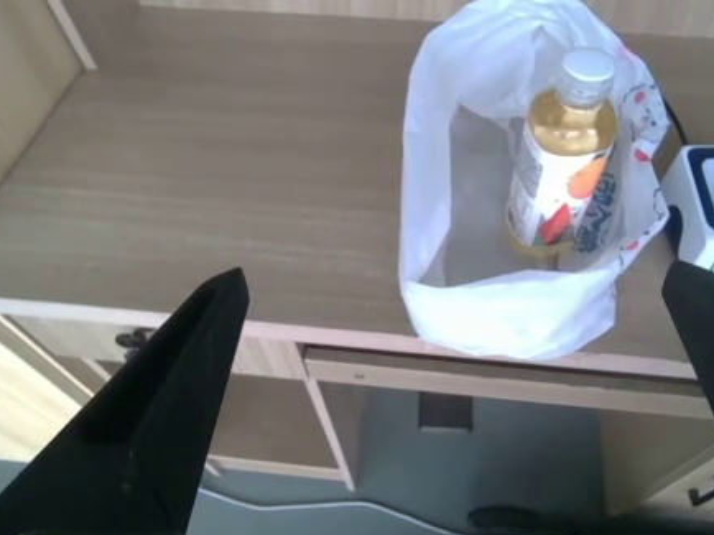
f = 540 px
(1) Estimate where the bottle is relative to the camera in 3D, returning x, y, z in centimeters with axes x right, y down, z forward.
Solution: [11.9, -12.7, 37.6]
